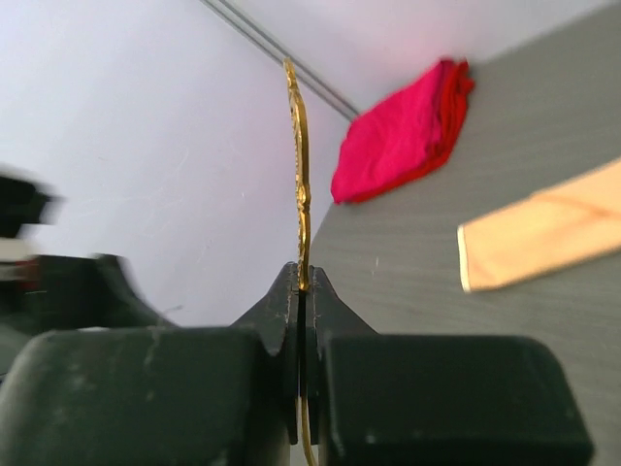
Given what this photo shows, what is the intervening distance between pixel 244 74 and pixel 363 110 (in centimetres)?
27.9

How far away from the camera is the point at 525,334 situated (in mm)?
325

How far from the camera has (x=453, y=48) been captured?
606 millimetres

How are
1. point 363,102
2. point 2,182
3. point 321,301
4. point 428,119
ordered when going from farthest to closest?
point 363,102, point 428,119, point 2,182, point 321,301

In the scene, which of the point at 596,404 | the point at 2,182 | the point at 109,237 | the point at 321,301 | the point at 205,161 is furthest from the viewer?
the point at 205,161

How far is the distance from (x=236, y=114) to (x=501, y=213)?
0.59 m

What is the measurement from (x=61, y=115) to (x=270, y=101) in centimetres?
39.7

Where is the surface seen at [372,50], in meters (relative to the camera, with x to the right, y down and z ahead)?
(0.111, -0.336, 0.699)

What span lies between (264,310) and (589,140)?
0.41 metres

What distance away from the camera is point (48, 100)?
65.6cm

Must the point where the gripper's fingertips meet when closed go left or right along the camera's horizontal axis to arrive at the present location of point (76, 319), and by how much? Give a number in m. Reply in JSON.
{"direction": "left", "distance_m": 0.152}

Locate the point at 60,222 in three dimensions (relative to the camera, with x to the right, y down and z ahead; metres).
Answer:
(-0.445, -0.017, 0.666)

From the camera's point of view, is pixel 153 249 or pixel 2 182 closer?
pixel 2 182

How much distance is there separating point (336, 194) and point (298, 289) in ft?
2.01

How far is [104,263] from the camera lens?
0.28 metres

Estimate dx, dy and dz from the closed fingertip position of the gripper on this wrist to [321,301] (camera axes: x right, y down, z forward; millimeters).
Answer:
(5, 1, -44)

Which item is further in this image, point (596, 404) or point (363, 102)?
point (363, 102)

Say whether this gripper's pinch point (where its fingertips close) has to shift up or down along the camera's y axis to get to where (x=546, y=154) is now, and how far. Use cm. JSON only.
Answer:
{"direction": "up", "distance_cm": 10.1}

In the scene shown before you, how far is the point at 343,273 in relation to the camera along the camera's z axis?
0.62 metres

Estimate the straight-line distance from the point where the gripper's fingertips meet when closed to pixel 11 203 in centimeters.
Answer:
21.4

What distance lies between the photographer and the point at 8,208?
0.24m

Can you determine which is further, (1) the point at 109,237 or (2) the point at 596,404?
(1) the point at 109,237

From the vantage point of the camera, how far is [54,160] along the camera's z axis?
2.171 ft

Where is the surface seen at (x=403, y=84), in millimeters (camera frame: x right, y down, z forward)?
(179, -289, 742)

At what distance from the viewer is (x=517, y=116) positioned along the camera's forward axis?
1.533 ft

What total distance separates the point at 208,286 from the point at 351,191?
34.9cm

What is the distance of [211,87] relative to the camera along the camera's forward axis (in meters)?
0.78
